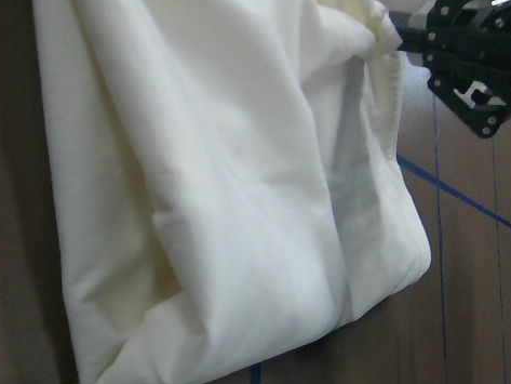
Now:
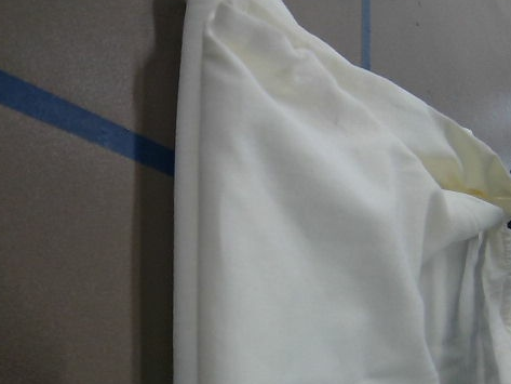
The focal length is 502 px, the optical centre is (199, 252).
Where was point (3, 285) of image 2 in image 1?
out of view
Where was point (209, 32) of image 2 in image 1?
out of view
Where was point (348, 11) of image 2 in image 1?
out of view
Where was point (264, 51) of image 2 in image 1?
out of view
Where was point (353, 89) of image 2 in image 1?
out of view
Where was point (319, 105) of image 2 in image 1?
out of view
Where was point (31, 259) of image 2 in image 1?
out of view
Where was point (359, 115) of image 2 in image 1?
out of view
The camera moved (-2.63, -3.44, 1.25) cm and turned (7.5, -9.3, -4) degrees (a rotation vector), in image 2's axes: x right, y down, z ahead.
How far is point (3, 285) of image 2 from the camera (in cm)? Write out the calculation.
In image 1: out of view, so can't triangulate
Estimated depth ≈ 14.0 cm
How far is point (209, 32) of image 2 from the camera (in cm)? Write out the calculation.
In image 1: out of view, so can't triangulate
Estimated depth ≈ 19.2 cm
